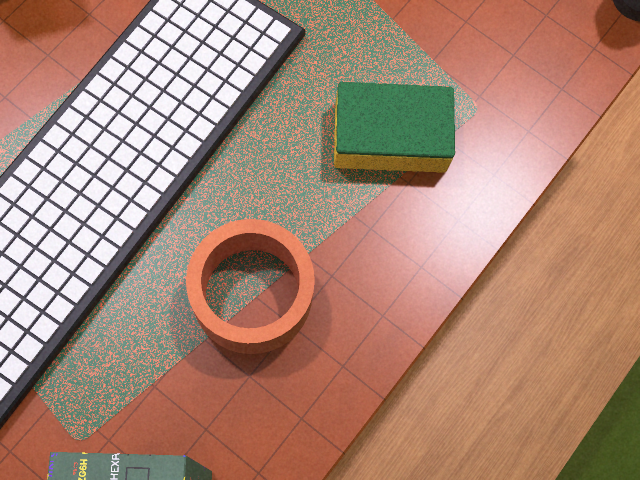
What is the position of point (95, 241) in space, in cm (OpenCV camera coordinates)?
(-18.2, 0.1, 72.2)

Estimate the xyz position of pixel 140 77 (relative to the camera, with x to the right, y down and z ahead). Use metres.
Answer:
(-0.155, -0.141, 0.769)

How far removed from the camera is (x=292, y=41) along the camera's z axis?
30.95 inches

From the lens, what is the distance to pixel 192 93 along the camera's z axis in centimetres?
76.4

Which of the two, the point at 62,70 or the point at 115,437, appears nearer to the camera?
the point at 115,437

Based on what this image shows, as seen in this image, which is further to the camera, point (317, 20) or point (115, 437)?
point (317, 20)

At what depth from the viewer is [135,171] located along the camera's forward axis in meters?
0.741

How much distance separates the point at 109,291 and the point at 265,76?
228 millimetres

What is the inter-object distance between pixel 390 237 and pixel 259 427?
0.628 feet

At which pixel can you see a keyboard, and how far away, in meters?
[121, 165], 0.745 meters

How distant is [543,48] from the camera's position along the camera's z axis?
2.664 feet

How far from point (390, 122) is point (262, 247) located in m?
0.149

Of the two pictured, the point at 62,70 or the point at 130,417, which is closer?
the point at 130,417

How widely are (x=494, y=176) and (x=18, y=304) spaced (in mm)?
411

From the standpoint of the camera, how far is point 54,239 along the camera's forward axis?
72.1 cm

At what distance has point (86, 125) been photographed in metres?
0.751

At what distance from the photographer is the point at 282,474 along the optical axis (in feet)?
2.271

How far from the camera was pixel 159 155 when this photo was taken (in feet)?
2.447
